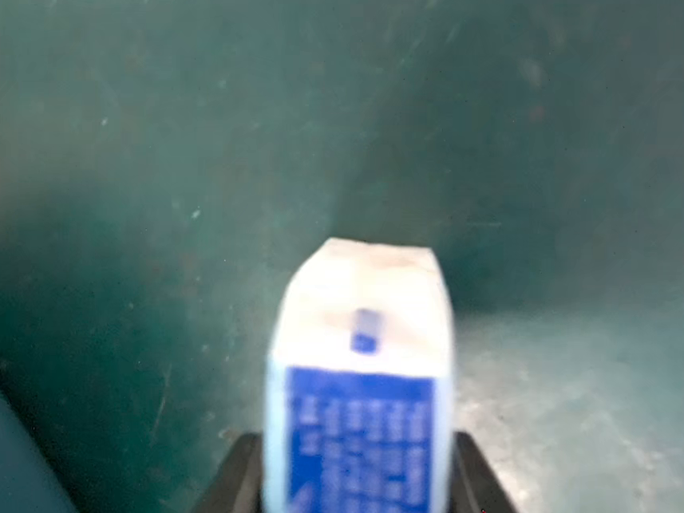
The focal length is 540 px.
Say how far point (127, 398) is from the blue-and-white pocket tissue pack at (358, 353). 84 mm
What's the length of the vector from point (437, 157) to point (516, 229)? 22 mm
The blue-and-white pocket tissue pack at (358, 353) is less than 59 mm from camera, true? no
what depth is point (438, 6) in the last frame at 107 mm
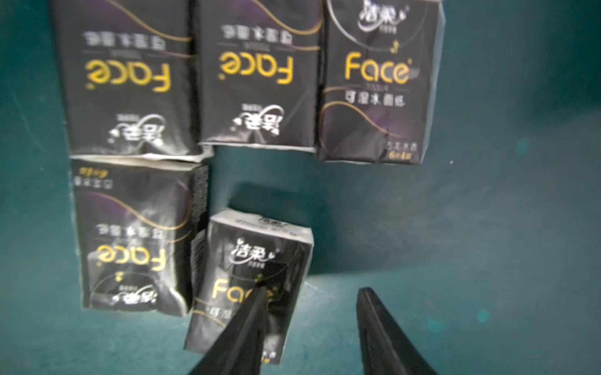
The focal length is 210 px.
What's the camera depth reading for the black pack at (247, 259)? 93 mm
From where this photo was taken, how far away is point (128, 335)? 120 mm
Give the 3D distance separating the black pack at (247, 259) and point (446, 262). 121 mm
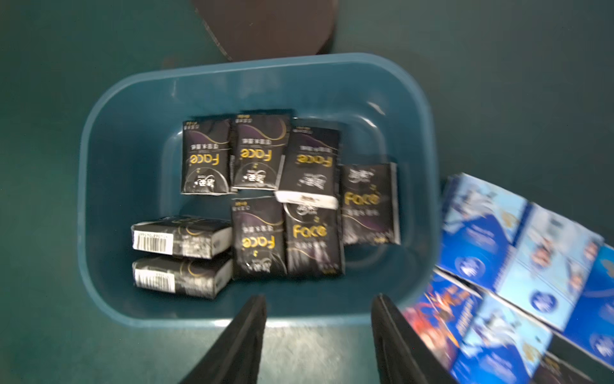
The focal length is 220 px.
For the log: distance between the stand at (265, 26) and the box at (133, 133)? 153 mm
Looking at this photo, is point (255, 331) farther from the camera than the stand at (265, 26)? no
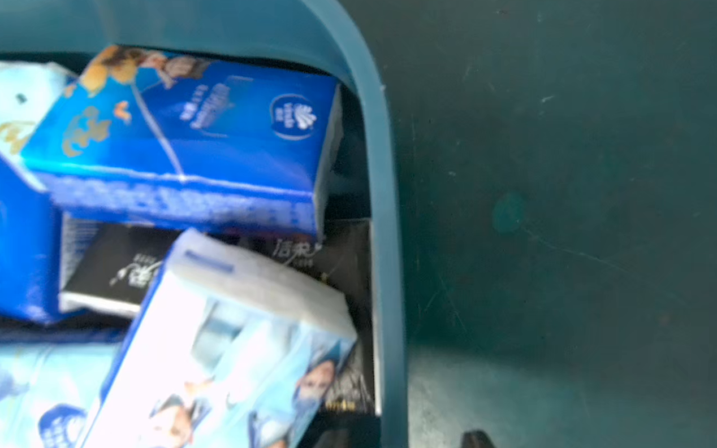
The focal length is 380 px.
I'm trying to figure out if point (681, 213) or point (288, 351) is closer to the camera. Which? point (288, 351)
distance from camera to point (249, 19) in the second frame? 79 mm
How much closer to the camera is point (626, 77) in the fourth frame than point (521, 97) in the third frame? 70 mm
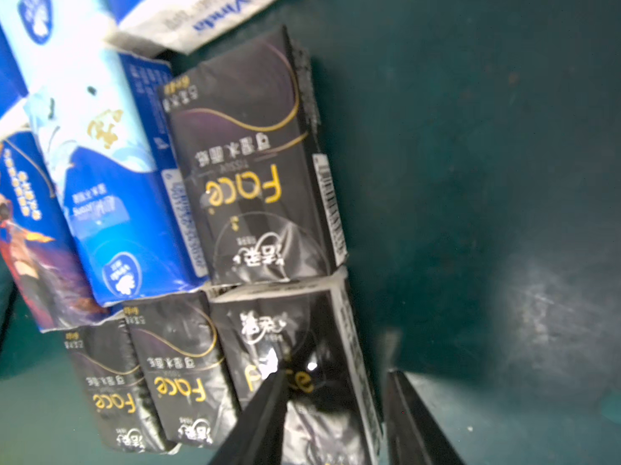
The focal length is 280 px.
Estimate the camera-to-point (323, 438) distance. 94 mm
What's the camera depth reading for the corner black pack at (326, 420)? 92 mm
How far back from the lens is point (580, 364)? 81 mm
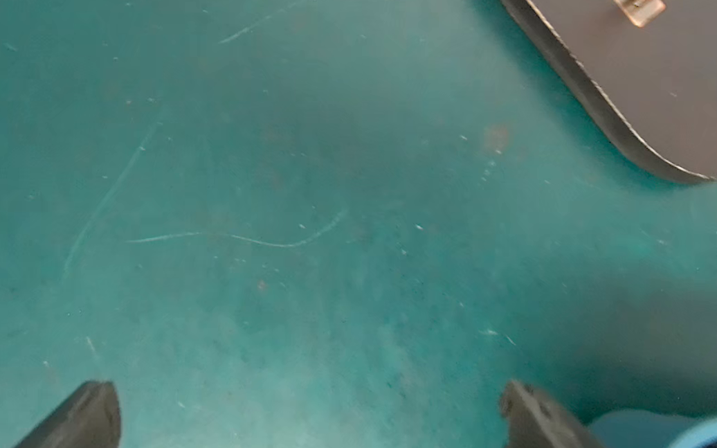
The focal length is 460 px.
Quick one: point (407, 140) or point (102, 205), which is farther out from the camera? point (407, 140)
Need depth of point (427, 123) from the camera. 255 mm
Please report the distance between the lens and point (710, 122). 267 mm
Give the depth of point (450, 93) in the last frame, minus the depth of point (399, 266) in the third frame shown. 87 mm
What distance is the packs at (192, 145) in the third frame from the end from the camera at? 107 mm
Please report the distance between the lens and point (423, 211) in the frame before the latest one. 89 mm
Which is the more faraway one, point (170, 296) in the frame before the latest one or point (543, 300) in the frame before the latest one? point (170, 296) in the frame before the latest one
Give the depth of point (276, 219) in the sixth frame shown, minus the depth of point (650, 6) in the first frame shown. 132 mm
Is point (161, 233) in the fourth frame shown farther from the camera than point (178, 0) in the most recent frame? no
